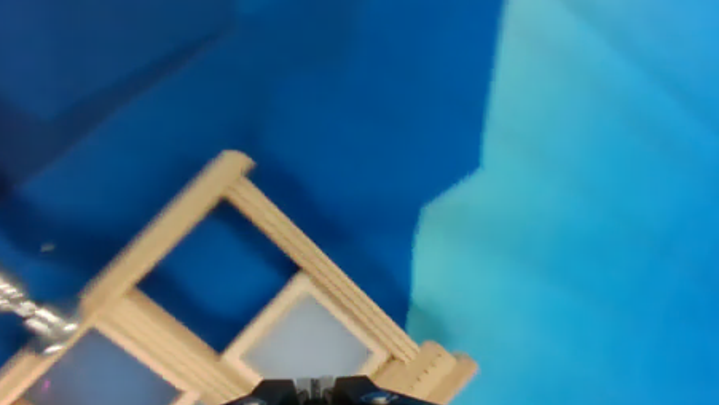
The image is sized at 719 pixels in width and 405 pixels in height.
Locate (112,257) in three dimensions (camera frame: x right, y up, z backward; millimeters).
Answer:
(-95, -21, -273)

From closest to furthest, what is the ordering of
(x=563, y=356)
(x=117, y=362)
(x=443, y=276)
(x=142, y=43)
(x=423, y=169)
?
(x=142, y=43)
(x=117, y=362)
(x=423, y=169)
(x=443, y=276)
(x=563, y=356)

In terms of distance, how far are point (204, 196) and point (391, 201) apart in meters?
0.082

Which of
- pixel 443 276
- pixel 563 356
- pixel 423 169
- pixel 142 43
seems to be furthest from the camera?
pixel 563 356

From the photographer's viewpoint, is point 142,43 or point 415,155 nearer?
point 142,43

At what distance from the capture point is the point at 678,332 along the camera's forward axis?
387 mm

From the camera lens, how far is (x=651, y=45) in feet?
1.062

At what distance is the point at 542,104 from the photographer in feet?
1.033

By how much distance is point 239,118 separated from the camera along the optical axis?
27.2 cm

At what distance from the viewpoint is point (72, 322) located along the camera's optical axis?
254 mm

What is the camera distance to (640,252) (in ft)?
1.183

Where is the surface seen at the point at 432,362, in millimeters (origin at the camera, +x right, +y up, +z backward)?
(32, -71, -323)

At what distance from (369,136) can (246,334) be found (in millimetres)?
97

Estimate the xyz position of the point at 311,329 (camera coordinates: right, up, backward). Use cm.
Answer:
(-2.1, -5.5, -30.9)

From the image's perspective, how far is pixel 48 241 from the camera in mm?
264

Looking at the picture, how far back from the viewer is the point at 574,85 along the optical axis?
1.040ft

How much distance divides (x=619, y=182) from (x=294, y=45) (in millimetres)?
170

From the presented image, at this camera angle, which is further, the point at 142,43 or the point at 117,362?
the point at 117,362

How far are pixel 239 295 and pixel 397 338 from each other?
7.3 cm

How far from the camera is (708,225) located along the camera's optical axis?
36.9cm

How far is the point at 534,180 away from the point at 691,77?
0.284ft

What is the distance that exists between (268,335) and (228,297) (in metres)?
0.025

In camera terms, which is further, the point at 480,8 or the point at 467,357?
the point at 467,357
